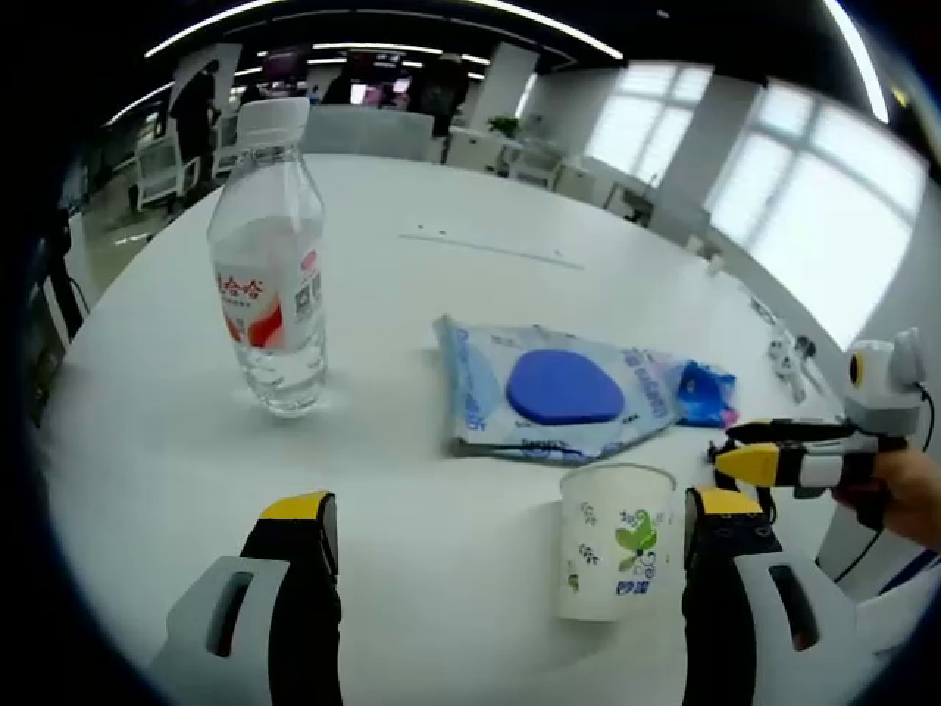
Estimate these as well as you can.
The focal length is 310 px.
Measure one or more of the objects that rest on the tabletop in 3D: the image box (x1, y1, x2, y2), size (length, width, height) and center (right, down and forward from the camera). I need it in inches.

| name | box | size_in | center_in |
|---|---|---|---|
| white paper cup | [557, 463, 676, 621] | [3.0, 2.1, 2.6] | [2.5, 4.0, 5.0] |

